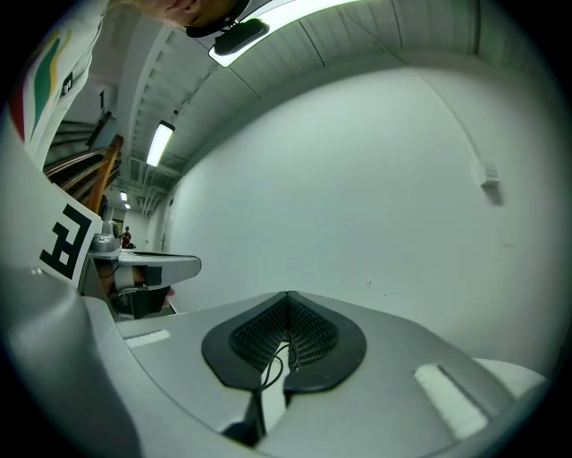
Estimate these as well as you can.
Q1. How far away does the surface at x=347, y=263 sit from the point where this was shot (centimetres)?
A1. 44.9 cm

Q2. The surface at x=405, y=290 is how far from the camera (centimetres)?
A2. 32.5 cm

Q3. distance from camera to the surface at x=223, y=121 (centimetres)?
A3. 145.8 cm

Q4. Determine whether the surface at x=303, y=318 is positioned farther from the camera than the surface at x=365, y=246. Reply YES or NO.
A4. NO

